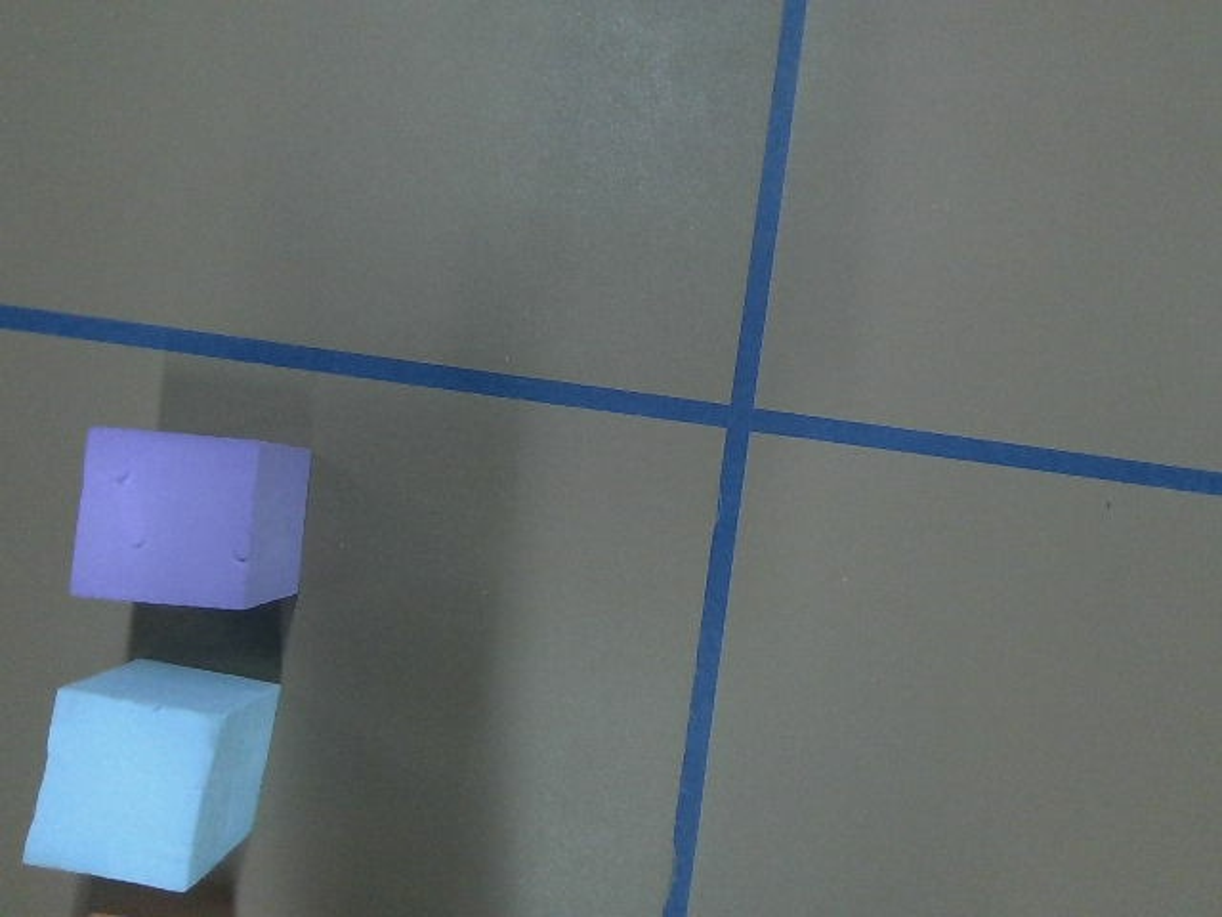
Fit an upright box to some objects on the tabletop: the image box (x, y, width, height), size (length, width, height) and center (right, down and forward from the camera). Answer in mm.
1. light blue cube: [25, 661, 254, 231]; [64, 61, 62]; [-168, 115, 336] mm
2. purple cube: [71, 428, 240, 181]; [65, 60, 61]; [-156, 23, 341] mm

